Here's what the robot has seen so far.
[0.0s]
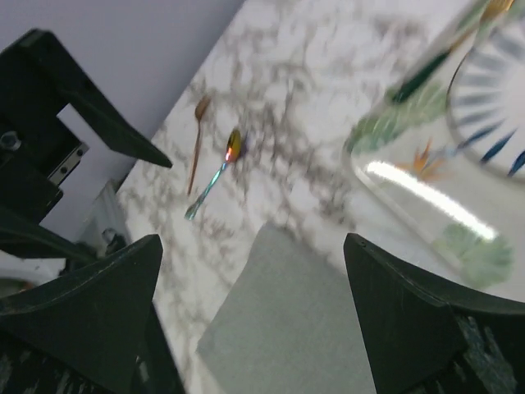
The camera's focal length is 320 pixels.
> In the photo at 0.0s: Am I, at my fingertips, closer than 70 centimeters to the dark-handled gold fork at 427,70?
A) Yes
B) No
A
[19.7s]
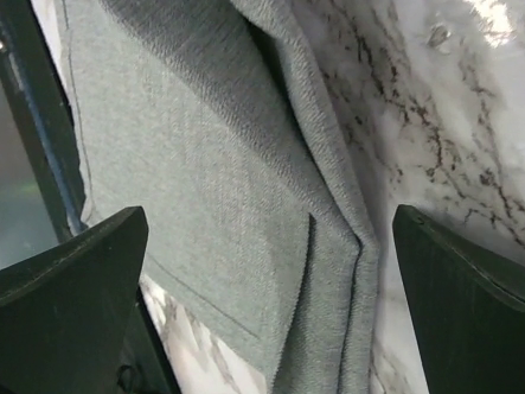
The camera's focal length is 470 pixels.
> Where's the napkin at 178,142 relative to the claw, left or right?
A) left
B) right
A
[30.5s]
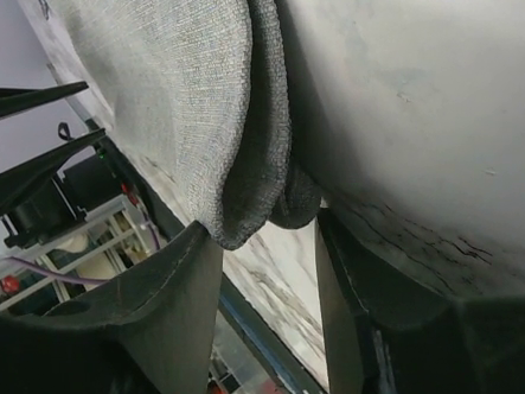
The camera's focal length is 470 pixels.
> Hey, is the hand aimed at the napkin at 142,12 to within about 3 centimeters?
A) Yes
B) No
B
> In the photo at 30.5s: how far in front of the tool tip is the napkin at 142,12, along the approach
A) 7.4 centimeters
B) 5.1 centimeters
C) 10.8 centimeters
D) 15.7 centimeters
A
